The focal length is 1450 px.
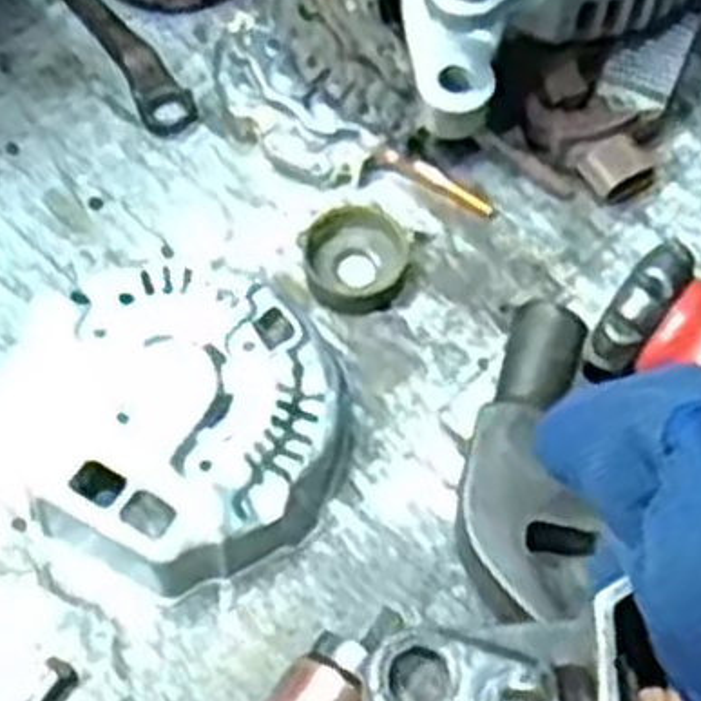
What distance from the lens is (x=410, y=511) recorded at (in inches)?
19.86

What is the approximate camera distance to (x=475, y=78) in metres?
0.521

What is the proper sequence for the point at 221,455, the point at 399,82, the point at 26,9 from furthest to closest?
the point at 26,9
the point at 399,82
the point at 221,455

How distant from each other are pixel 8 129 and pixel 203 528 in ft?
0.660

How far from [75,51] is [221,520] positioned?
226 millimetres

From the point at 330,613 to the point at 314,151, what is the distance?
179 millimetres

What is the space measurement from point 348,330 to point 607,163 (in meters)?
0.118

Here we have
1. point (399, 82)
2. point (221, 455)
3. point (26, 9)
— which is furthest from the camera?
point (26, 9)

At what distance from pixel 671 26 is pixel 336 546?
24.3cm

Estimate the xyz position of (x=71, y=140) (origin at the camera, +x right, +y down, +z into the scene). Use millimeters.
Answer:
(-109, -82, 573)

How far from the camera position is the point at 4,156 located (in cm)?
56.9

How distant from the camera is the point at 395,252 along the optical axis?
54.7cm

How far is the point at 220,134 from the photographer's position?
574 millimetres

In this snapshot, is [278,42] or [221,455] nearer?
[221,455]

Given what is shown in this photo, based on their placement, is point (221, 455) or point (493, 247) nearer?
point (221, 455)

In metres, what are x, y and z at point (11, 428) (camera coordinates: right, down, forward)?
(-0.117, 0.027, 0.505)

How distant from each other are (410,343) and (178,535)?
12.2cm

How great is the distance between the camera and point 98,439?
476mm

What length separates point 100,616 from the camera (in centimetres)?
48.7

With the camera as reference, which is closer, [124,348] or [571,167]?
[124,348]

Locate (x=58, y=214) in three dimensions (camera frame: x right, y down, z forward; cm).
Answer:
(-11.1, -5.2, 55.8)

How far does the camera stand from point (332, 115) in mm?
553

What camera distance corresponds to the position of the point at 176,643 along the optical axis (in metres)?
0.483
